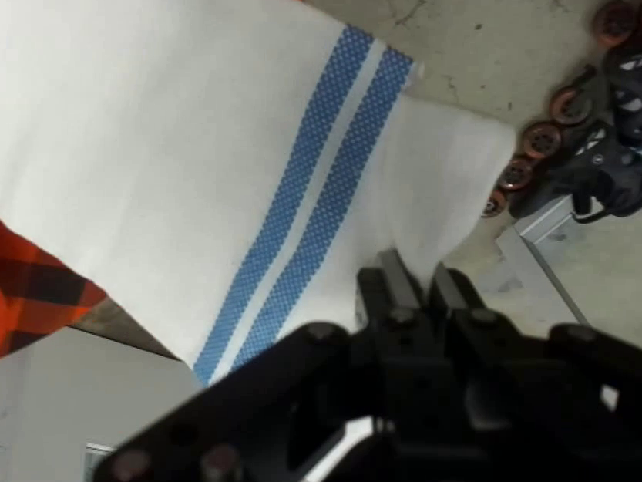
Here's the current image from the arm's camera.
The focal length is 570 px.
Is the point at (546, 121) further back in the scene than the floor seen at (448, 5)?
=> yes
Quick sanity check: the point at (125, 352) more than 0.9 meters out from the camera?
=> yes
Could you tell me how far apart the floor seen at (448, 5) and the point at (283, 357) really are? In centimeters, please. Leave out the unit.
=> 129.4
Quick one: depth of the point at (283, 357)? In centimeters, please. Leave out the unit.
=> 11.2
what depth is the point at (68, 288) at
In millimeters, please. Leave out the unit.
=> 436
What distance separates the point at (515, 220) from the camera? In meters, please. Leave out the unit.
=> 1.663
